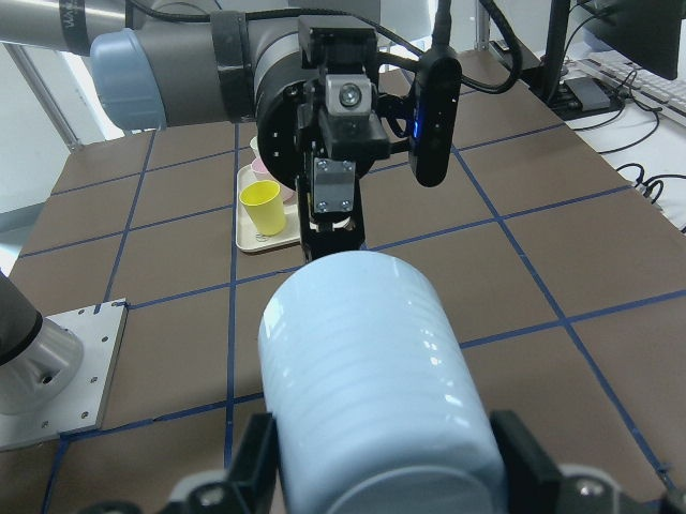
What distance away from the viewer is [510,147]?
1.01m

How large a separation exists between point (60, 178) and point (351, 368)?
4.657 feet

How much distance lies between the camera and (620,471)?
535 millimetres

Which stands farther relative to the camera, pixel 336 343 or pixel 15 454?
pixel 15 454

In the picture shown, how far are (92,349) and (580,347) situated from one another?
0.73 meters

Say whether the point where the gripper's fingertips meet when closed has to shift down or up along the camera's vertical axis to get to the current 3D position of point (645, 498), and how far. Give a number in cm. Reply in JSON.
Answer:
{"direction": "down", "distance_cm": 19.1}

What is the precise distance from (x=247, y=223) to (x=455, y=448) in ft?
2.94

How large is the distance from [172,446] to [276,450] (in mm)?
589

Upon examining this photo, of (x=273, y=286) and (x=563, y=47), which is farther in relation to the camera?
(x=563, y=47)

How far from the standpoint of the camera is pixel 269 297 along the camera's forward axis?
83.1 centimetres

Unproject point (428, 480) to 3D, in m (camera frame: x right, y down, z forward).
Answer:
(0.021, 0.057, 0.127)

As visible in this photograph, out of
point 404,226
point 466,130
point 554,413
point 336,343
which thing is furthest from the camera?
point 466,130

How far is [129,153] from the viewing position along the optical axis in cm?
134.0

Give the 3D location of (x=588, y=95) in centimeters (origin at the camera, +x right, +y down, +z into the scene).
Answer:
(59.4, -39.6, 120.5)

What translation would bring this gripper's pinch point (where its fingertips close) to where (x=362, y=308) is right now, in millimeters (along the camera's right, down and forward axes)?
(-6, -41, 4)

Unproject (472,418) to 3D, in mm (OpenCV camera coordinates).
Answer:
(35, 44, 137)

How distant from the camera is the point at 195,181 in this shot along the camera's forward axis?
115.8 cm

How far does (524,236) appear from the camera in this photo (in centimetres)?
82.3

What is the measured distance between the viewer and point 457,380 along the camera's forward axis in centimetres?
14.9

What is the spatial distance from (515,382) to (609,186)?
44.0 centimetres

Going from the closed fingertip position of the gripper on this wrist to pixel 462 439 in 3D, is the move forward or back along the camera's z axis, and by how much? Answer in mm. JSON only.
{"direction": "back", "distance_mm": 32}

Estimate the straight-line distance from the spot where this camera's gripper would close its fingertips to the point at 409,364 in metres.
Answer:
0.03

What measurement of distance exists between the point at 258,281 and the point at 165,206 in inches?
14.93

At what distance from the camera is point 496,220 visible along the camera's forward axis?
865mm

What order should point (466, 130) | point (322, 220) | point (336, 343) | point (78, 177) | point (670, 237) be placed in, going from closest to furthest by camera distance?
point (336, 343) → point (322, 220) → point (670, 237) → point (466, 130) → point (78, 177)

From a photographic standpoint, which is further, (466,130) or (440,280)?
(466,130)

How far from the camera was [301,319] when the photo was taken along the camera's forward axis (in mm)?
168
